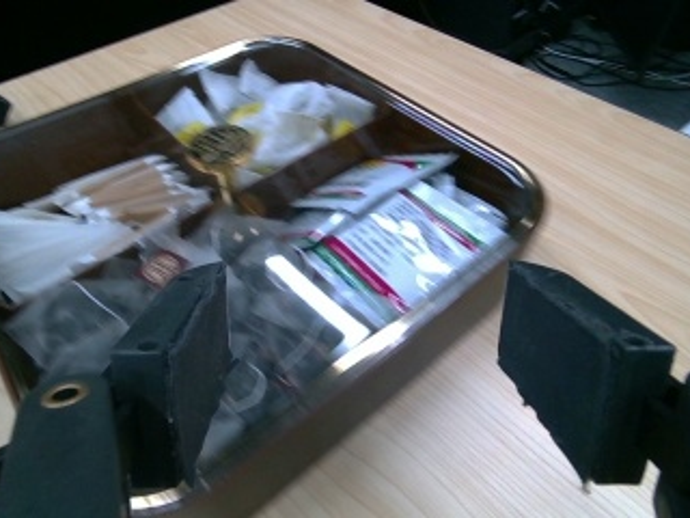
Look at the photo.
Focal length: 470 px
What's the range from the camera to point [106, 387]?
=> 6.4 centimeters
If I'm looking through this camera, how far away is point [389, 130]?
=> 31.1 centimeters
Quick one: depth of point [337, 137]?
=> 28.4 centimeters
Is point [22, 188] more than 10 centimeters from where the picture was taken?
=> yes
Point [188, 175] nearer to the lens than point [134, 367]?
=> no
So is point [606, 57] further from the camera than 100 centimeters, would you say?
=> yes
